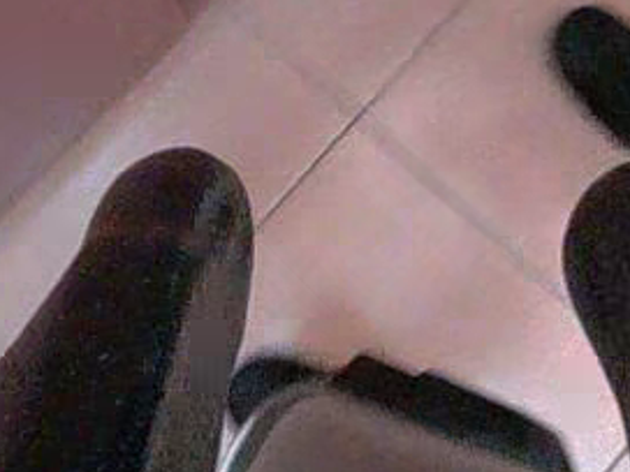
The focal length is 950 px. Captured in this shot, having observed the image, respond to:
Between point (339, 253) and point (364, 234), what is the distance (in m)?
0.023

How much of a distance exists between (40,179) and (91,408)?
64.7 centimetres

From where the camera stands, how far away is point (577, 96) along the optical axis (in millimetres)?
687

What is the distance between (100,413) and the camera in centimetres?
6.4

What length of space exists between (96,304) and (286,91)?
2.067ft

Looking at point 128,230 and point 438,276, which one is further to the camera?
point 438,276

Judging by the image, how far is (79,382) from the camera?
6.6 cm

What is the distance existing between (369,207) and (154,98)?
0.179 meters

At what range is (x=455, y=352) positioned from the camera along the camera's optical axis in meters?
0.681

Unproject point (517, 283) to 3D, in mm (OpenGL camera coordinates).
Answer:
(147, -33, -682)

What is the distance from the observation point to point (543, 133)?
68.8 cm

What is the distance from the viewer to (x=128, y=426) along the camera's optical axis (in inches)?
2.50

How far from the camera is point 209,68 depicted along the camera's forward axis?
69.1 centimetres

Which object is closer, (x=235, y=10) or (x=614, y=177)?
(x=614, y=177)

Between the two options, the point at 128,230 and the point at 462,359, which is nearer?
the point at 128,230

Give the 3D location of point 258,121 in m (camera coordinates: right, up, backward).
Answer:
(-0.042, 0.087, -0.691)

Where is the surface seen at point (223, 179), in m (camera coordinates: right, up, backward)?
(-0.009, 0.006, -0.097)

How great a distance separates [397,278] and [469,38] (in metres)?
0.189

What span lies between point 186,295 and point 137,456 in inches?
0.61

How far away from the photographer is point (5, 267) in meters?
0.680

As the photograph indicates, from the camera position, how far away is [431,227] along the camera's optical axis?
687mm
